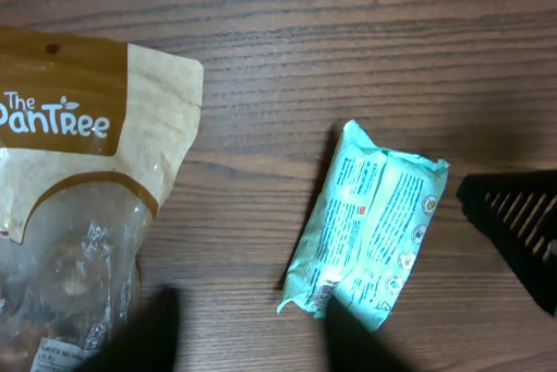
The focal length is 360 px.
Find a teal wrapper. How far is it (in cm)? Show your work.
Location: (376, 203)
Endpoints: (311, 214), (416, 256)
Size in the image = √((416 - 311)² + (256 - 214)²) = 113 px
Actual size ≈ 7.4 cm
Distance = focal length · actual size / size in the image = 360 · 7.4 / 113 = 23.6 cm
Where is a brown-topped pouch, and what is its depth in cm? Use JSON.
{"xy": [49, 117], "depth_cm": 16.3}
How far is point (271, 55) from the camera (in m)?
0.22
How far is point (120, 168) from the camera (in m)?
0.18
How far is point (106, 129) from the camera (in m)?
0.17
